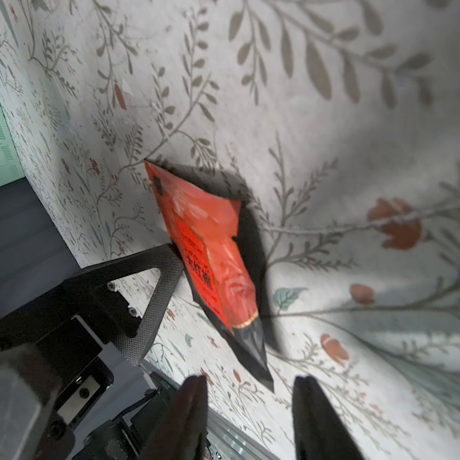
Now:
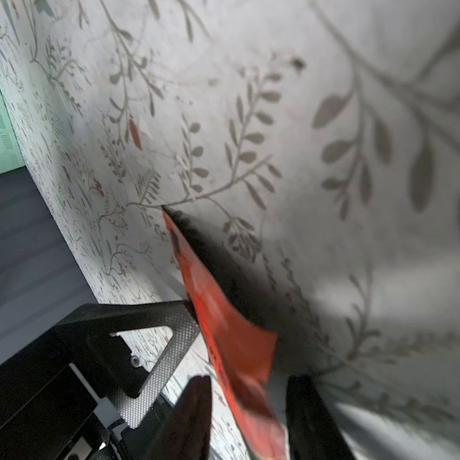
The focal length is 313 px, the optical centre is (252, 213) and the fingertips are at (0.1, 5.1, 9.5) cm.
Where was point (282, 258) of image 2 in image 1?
[230, 159]
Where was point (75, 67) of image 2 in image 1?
[68, 52]
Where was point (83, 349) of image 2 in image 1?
[87, 300]
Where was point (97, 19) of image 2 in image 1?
[83, 3]
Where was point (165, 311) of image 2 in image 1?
[154, 253]
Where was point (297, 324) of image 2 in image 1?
[249, 214]
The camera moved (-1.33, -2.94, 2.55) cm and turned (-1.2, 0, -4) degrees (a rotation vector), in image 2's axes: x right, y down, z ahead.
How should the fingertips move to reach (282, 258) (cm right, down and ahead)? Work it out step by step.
In image 1: (230, 159)
Lens distortion: small
Corrected for the turn = (230, 159) rotated by (1.2, 0, 4) degrees = (234, 151)
Shift in y = 151 − 258 = -107 px
Pixels from centre = 151 − 213 = -62 px
Depth = (focal length × move down − pixels from centre × move ahead) ÷ shift = (313 × (-2.94) − (-62) × 2.55) ÷ (-107) = (-920.22 − (-158.1)) ÷ (-107) = -762.12 ÷ (-107) = 7.1 cm
Right of the camera = (x − centre x) × depth ÷ focal length = (282 − 252) × 7.1 ÷ 313 = 0.7 cm
Down from the camera = (y − centre y) × depth ÷ focal length = (258 − 213) × 7.1 ÷ 313 = 1.0 cm
From the fingertips = (right, down, depth) − fingertips = (0.7, 1.0, 7.1) − (0.1, 5.1, 9.5) = (0.6, -4.1, -2.4) cm
Between the fingers? no
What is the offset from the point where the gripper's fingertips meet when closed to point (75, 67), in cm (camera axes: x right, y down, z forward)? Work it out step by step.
In image 1: (68, 52)
Lens distortion: small
Corrected for the turn = (68, 52) rotated by (1.2, 0, 4) degrees = (78, 31)
Shift in y = 31 − 67 = -36 px
Pixels from centre = 31 − 213 = -182 px
Depth = (focal length × move down − pixels from centre × move ahead) ÷ shift = (313 × (-2.94) − (-182) × 2.55) ÷ (-36) = (-920.22 − (-464.1)) ÷ (-36) = -456.12 ÷ (-36) = 12.7 cm
Right of the camera ≈ -7.2 cm
Down from the camera ≈ -5.5 cm
From the fingertips = (right, down, depth) − fingertips = (-7.2, -5.5, 12.7) − (0.1, 5.1, 9.5) = (-7.3, -10.6, 3.2) cm
Between the fingers? no
